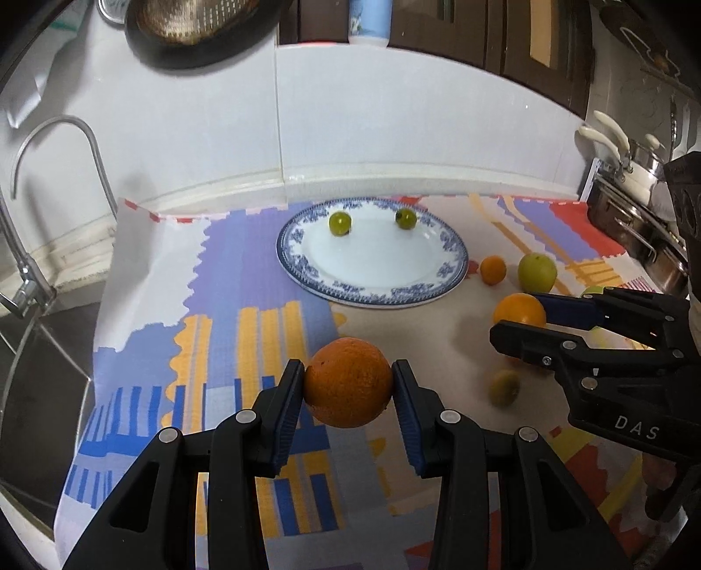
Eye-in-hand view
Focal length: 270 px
### From where the camera sits, does the white tiled wall seen at (394, 118) lie nearer than the spot at (409, 353)? (Y/N)
N

### Estimate depth: the blue-rimmed white plate seen at (373, 296). I need it in inches. Answer in a sentence.
The depth is 9.2 inches.

### Say how far the blue-rimmed white plate seen at (373, 296) is from the white tiled wall seen at (394, 118). I need it in inches. Tell me briefly.
About 10.8 inches.

### Along the viewing direction, how far away is the spot at (227, 105)? I need it in inches. Tell me briefly.
Somewhere near 10.1 inches.

### Distance from the spot at (152, 283) to the spot at (227, 105)? I need it in inches. Tell me briefly.
Close to 9.7 inches.

